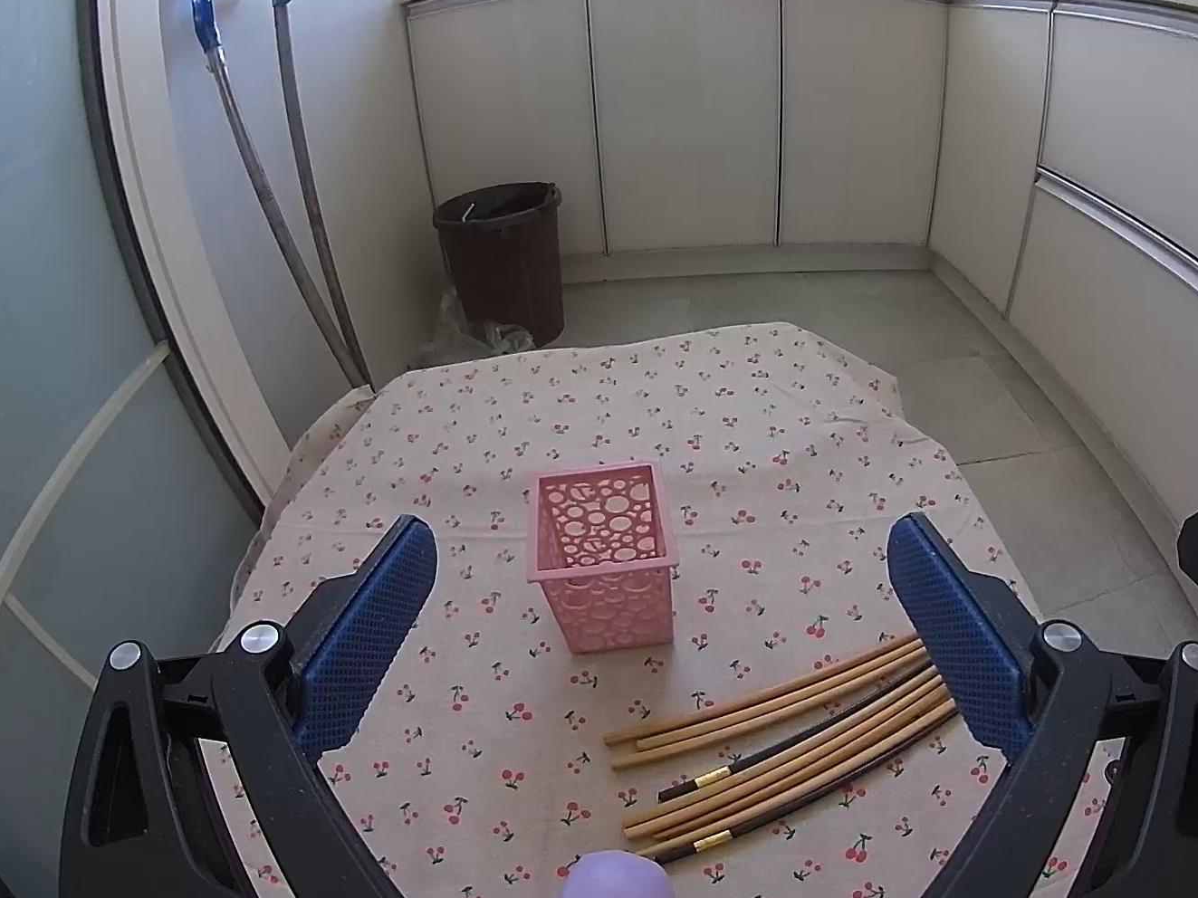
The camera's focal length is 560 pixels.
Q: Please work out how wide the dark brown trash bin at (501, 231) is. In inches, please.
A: 8.8 inches or so.
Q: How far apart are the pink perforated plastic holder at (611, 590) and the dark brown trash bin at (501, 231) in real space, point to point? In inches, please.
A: That's roughly 31.6 inches.
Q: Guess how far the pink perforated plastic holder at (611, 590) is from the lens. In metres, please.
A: About 0.277 metres from the camera.
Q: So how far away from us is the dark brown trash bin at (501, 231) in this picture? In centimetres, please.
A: It's 94.5 centimetres away.
